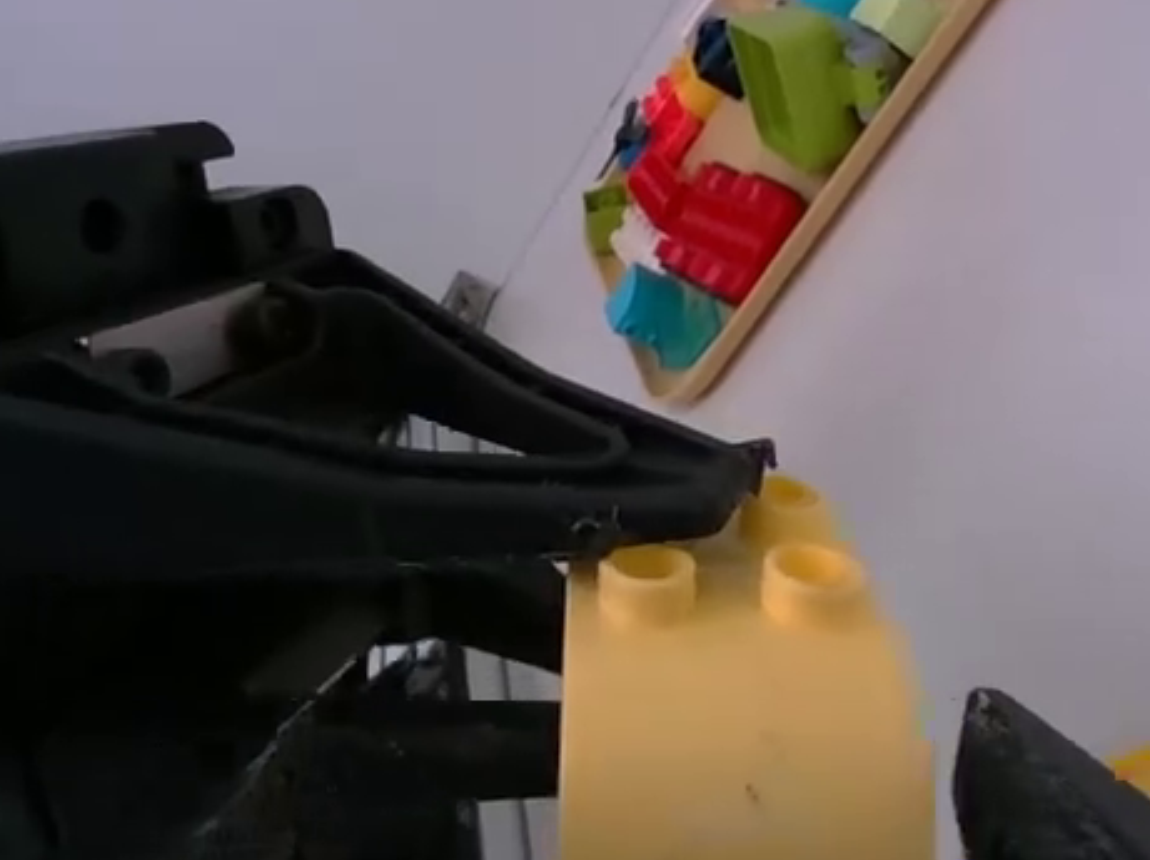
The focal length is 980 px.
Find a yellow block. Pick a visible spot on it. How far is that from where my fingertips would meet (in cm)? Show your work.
Where the fingertips would meet: at (646, 751), depth ~ 9.5 cm
Yellow block: at (747, 791), depth ~ 8.0 cm
Ahead = object depth - fingertip depth = 8.0 - 9.5 = -1.5 cm
Right of the fingertips ~ 0.8 cm
Down from the fingertips ~ -0.2 cm
Total distance = sqrt(ahead**2 + right**2 + down**2) = sqrt((-1.5)**2 + 0.8**2 + (-0.2)**2) = 1.7 cm
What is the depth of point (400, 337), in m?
0.137
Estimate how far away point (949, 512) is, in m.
0.316
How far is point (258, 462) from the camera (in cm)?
9.8
